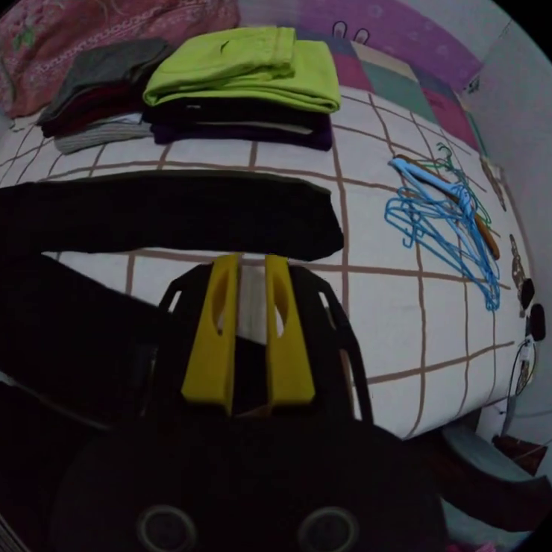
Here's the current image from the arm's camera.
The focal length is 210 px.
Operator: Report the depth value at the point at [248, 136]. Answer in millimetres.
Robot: 409 millimetres
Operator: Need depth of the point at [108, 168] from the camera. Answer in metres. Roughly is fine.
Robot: 0.35 metres
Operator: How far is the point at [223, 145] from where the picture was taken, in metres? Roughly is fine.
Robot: 0.41 metres
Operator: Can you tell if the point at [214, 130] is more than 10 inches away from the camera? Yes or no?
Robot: Yes
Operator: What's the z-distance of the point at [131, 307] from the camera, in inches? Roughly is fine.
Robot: 11 inches
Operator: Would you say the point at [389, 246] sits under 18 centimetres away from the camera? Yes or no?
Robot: No
